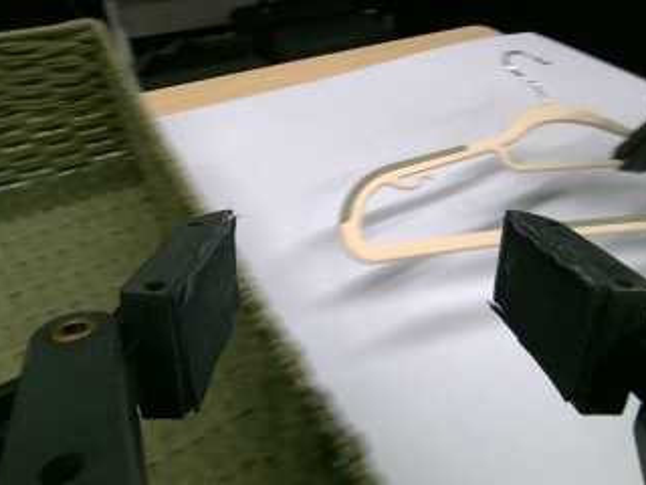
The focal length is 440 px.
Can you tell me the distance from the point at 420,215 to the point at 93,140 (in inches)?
10.71

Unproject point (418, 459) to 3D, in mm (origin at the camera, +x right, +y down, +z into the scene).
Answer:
(50, 112, 224)

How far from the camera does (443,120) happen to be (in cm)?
46.5

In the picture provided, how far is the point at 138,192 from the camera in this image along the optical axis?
0.356 metres

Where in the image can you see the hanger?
(439,190)

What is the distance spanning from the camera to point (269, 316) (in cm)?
14.2

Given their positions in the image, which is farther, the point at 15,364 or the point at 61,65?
the point at 61,65

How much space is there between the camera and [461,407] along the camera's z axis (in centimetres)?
24.4

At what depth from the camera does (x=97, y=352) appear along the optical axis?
0.067m

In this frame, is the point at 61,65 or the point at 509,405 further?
the point at 61,65

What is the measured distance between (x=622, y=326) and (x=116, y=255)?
308mm

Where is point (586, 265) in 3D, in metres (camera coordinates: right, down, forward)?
(0.048, 0.004, 0.077)

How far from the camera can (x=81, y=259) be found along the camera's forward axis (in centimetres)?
30.7

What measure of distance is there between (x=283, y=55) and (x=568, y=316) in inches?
40.48

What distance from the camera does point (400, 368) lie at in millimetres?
260

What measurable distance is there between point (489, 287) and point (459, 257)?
33 millimetres

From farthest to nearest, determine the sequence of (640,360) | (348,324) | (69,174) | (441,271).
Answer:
1. (69,174)
2. (441,271)
3. (348,324)
4. (640,360)

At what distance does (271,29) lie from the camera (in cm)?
109.7
